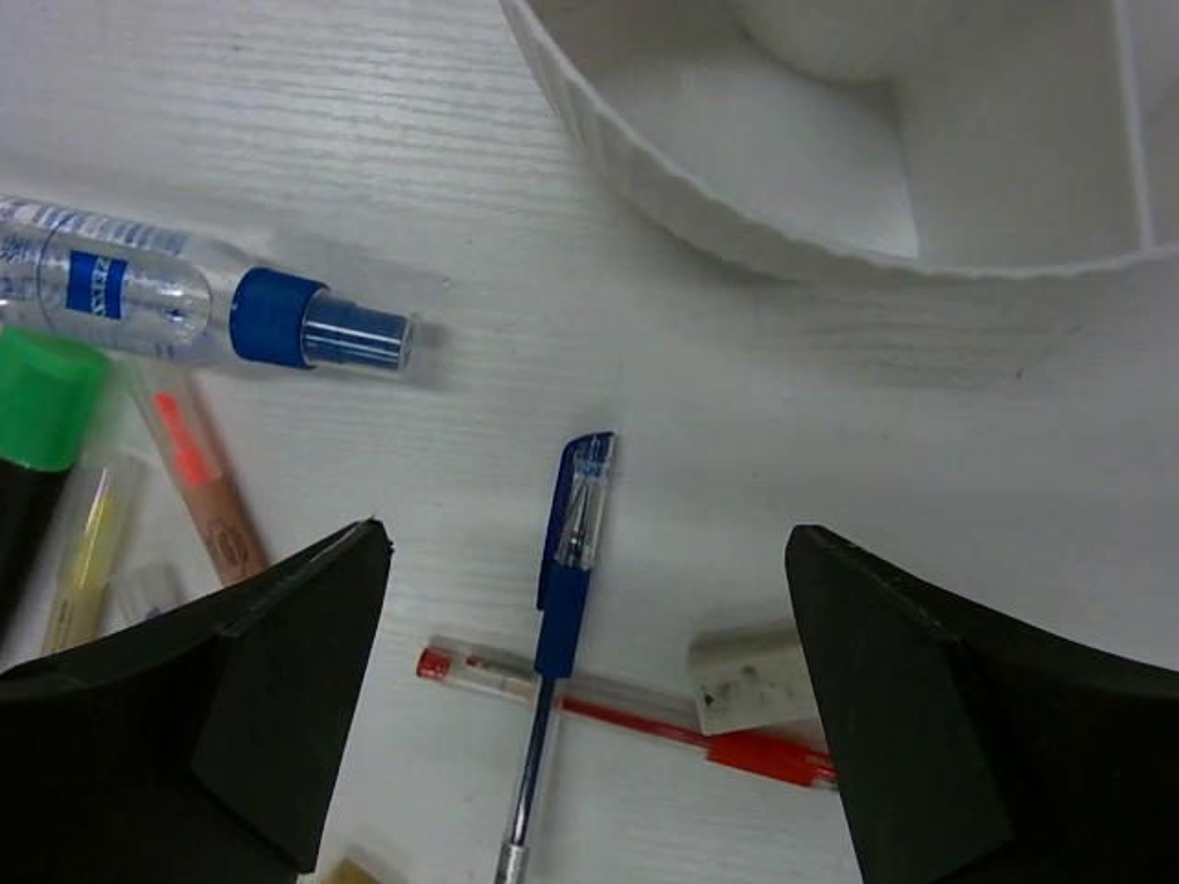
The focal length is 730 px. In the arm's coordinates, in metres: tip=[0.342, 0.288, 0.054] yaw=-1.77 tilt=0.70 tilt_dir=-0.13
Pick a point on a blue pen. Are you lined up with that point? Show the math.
Blue pen: at (579, 498)
Where the gripper would land, going straight down: (595, 494)
Offset right in the image ~ -0.004 m
Offset up in the image ~ -0.001 m
Image right, in the arm's axes = (cos(yaw), sin(yaw)) = (cos(-1.77), sin(-1.77)) = (-0.198, -0.980)
Image up, in the arm's axes = (-sin(yaw), cos(yaw)) = (0.980, -0.198)
Move = offset right * image right + offset up * image up = -0.004 * (-0.198, -0.980) + (-0.001) * (0.980, -0.198) = (0.000, 0.004) m
New position = tip + move = (0.342, 0.288) + (0.000, 0.004) = (0.342, 0.292) m
Distance to move = sqrt(0.000**2 + 0.004**2) = 0.004 m
Lined up (within 0.02 m)? 0.004 < 0.02, so yes
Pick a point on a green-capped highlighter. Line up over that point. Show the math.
Green-capped highlighter: at (50, 378)
Where the gripper would land, going straight down: (595, 494)
Offset right in the image ~ -0.138 m
Offset up in the image ~ 0.032 m
Image right, in the arm's axes = (cos(yaw), sin(yaw)) = (cos(-1.77), sin(-1.77)) = (-0.198, -0.980)
Image up, in the arm's axes = (-sin(yaw), cos(yaw)) = (0.980, -0.198)
Move = offset right * image right + offset up * image up = -0.138 * (-0.198, -0.980) + 0.032 * (0.980, -0.198) = (0.059, 0.129) m
New position = tip + move = (0.342, 0.288) + (0.059, 0.129) = (0.401, 0.417) m
Distance to move = sqrt(0.059**2 + 0.129**2) = 0.142 m
Lined up already (within 0.02 m)? 0.142 >= 0.02, so no
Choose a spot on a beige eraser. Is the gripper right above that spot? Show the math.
Beige eraser: at (750, 682)
Where the gripper would land, going straight down: (595, 494)
Offset right in the image ~ 0.041 m
Offset up in the image ~ -0.050 m
Image right, in the arm's axes = (cos(yaw), sin(yaw)) = (cos(-1.77), sin(-1.77)) = (-0.198, -0.980)
Image up, in the arm's axes = (-sin(yaw), cos(yaw)) = (0.980, -0.198)
Move = offset right * image right + offset up * image up = 0.041 * (-0.198, -0.980) + (-0.050) * (0.980, -0.198) = (-0.057, -0.030) m
New position = tip + move = (0.342, 0.288) + (-0.057, -0.030) = (0.285, 0.258) m
Distance to move = sqrt((-0.057)**2 + (-0.030)**2) = 0.064 m
Lined up (within 0.02 m)? 0.064 >= 0.02, so no
